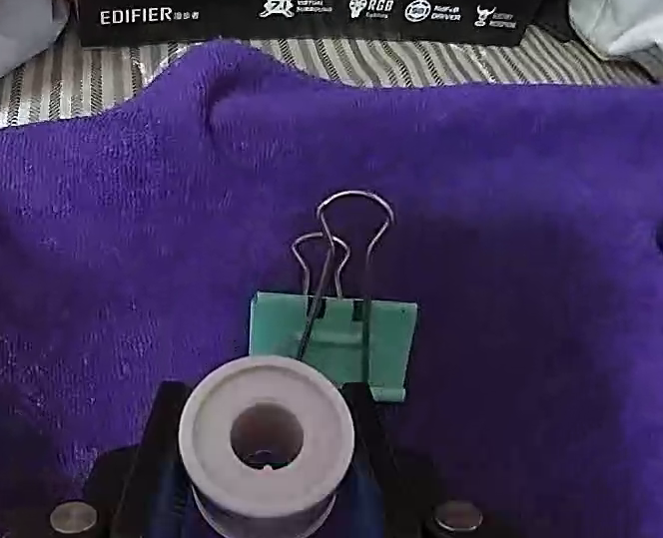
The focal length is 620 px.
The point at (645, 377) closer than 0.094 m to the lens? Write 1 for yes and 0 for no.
0
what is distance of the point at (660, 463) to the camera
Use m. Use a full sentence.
From the viewpoint of this photo, the point at (660, 463) is 0.165 m away.
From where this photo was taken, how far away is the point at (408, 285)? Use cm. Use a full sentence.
Seen from the camera, the point at (408, 285) lies at a depth of 18.1 cm.
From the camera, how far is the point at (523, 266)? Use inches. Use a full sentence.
Relative to the camera, the point at (523, 266) sits at a depth of 7.7 in.
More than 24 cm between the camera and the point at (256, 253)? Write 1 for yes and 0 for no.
0
